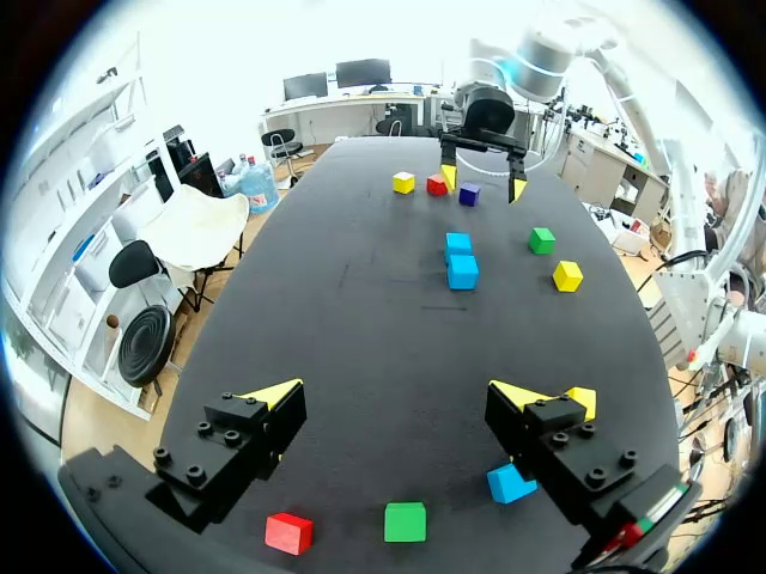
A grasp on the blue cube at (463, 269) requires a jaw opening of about 0.04 m.
